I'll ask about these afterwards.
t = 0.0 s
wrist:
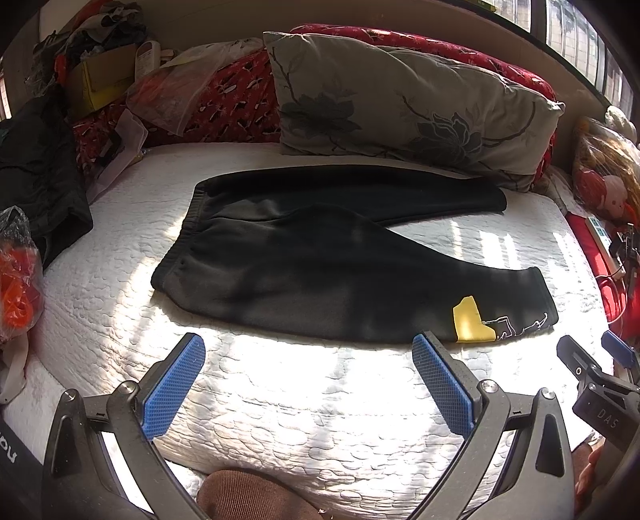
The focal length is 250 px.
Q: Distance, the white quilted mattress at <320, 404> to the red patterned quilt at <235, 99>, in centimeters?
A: 63.6
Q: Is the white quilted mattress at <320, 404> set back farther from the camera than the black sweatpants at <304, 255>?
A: nope
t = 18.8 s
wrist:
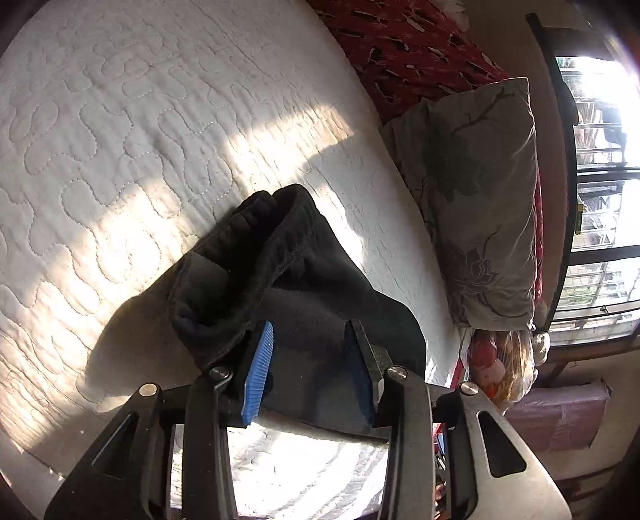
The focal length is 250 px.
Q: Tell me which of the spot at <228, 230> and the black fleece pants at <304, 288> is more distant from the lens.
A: black fleece pants at <304, 288>
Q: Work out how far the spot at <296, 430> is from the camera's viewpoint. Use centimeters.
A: 16.6
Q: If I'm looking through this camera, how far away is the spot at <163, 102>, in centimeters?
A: 10.0
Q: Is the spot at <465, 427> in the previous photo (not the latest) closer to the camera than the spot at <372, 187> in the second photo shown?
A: yep
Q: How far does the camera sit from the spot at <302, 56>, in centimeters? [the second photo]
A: 20.5
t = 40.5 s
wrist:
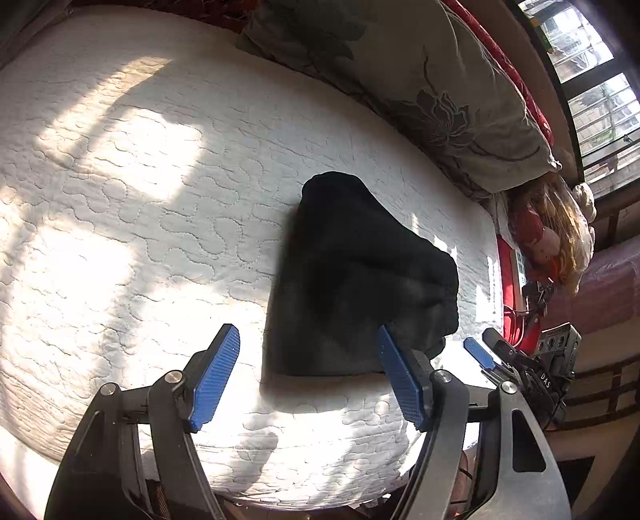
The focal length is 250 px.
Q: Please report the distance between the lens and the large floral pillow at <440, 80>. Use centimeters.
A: 25.6
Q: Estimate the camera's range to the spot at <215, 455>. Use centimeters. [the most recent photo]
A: 13.1
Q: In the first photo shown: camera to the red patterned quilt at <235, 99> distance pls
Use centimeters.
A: 49.5
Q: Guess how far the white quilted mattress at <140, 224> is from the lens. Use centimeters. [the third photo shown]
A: 14.1
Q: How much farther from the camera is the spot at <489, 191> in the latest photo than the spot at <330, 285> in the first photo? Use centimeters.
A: 19.3
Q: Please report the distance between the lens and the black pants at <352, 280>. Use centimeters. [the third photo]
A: 17.8
